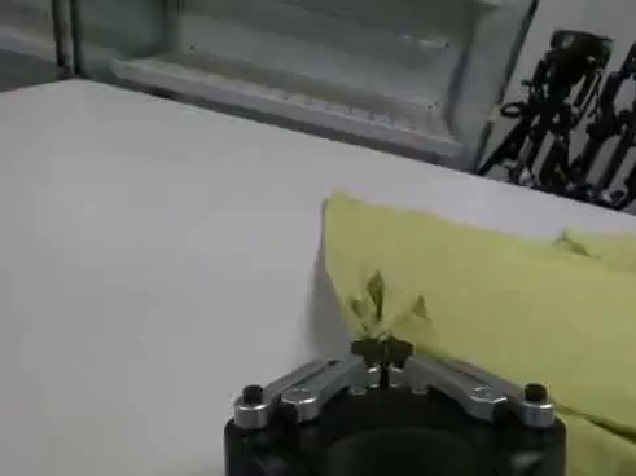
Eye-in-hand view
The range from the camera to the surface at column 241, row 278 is 31.4 cm.
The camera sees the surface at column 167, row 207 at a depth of 38.4 cm.
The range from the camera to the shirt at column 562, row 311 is 33.8 cm.
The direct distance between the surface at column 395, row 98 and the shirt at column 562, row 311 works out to 120.7 cm.
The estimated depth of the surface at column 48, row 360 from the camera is 22.3 cm.
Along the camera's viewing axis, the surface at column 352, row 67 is 139.9 cm out.
